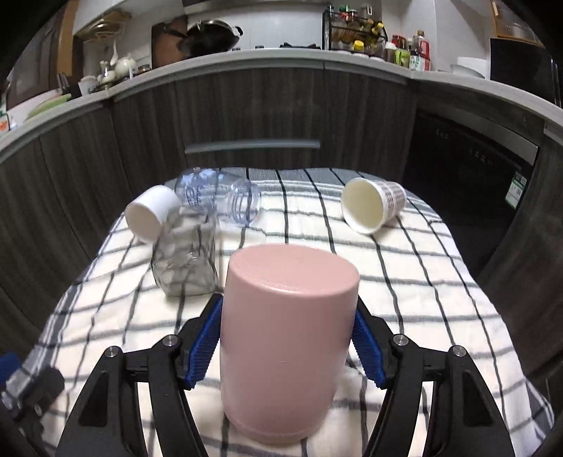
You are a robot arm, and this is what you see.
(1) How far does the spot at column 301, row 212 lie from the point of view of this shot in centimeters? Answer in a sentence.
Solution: The camera is 32.9 centimeters from the spot at column 301, row 212.
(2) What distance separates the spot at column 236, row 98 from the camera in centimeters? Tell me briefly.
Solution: Roughly 71.8 centimeters from the viewpoint.
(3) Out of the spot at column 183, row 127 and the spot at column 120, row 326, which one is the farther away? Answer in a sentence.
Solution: The spot at column 183, row 127 is further.
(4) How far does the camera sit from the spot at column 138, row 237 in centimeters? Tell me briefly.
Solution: 26.5 centimeters from the camera.
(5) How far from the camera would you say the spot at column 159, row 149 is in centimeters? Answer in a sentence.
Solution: The camera is 83.0 centimeters from the spot at column 159, row 149.
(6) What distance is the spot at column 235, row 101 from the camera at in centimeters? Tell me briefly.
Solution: Around 72.4 centimeters.
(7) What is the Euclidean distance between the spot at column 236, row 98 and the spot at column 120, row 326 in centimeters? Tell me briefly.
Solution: Roughly 86.0 centimeters.
